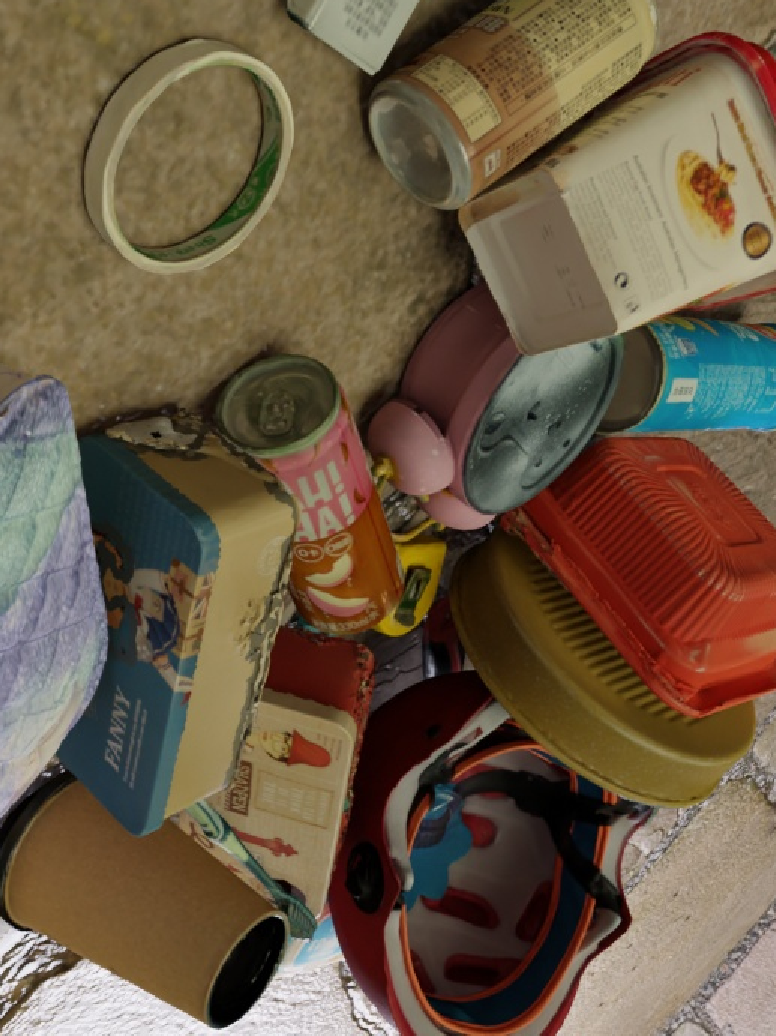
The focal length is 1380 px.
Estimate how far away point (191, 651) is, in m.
0.559
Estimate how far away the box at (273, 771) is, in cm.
72.4
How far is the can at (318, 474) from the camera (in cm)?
63.4
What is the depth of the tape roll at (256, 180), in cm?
49.9
